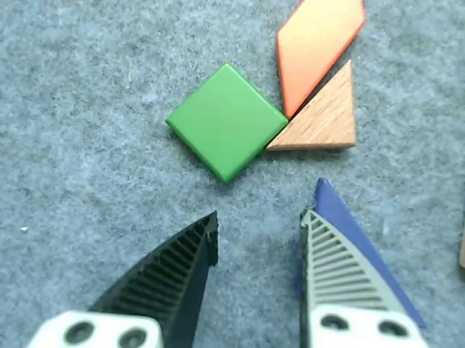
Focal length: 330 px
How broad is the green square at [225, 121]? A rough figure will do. 34 millimetres.
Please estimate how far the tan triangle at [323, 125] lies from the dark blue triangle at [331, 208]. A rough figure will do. 32 millimetres.
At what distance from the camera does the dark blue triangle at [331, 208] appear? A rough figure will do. 124 millimetres.
